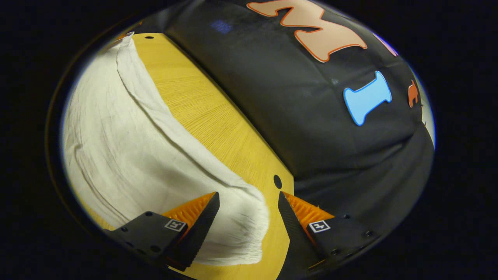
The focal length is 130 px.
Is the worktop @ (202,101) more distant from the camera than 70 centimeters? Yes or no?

No.

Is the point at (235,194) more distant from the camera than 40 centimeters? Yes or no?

No.

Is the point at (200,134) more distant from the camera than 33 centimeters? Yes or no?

No.

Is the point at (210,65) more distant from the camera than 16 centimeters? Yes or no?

Yes.

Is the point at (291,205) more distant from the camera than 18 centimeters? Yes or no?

No.

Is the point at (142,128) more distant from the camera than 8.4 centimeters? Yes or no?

Yes.

